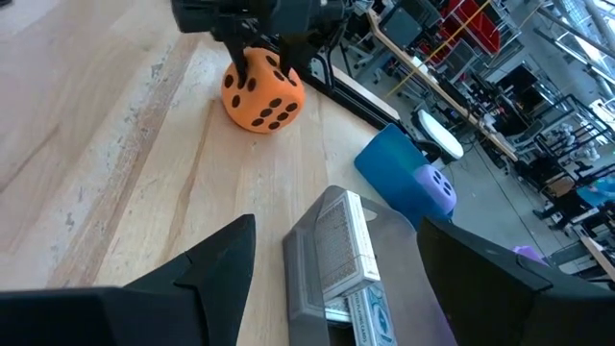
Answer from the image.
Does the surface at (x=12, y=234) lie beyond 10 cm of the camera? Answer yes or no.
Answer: yes
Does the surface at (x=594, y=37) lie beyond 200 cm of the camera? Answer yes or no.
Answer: yes
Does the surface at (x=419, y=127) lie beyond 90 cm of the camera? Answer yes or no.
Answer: yes
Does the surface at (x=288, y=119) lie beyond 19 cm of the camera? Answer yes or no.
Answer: yes
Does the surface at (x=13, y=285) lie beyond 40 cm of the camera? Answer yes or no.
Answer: no
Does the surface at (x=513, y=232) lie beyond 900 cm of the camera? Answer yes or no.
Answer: no
